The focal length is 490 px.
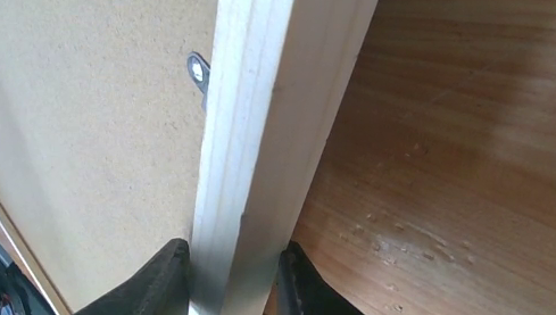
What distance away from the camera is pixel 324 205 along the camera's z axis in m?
0.17

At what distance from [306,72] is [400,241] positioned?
74 mm

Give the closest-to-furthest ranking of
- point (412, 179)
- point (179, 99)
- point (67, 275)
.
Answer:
point (412, 179)
point (179, 99)
point (67, 275)

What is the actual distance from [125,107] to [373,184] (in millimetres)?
108

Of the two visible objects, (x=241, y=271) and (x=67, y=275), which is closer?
(x=241, y=271)

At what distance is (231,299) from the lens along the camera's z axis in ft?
0.43

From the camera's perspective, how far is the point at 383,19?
13.1cm

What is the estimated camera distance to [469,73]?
119mm

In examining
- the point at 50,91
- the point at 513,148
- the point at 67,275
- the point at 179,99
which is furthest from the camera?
the point at 67,275

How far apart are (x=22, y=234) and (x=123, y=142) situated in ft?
1.00

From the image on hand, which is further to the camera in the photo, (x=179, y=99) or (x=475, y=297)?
(x=179, y=99)

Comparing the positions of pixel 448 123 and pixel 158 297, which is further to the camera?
pixel 448 123

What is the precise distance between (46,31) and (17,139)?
0.13m

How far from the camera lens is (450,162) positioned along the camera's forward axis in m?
0.13

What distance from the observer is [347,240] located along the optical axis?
0.16 metres

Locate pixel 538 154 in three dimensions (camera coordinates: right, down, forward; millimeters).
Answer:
(59, -1, 114)

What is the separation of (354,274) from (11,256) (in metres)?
0.54

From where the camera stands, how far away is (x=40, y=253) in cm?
41.6

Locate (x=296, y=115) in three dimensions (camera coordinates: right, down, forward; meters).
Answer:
(0.003, -0.008, 0.100)

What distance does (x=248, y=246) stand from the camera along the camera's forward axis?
0.12 m

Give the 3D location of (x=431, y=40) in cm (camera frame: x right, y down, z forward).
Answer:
(3.7, -2.8, 12.4)

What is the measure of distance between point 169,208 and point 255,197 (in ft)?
0.36

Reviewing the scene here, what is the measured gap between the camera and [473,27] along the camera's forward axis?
0.12m
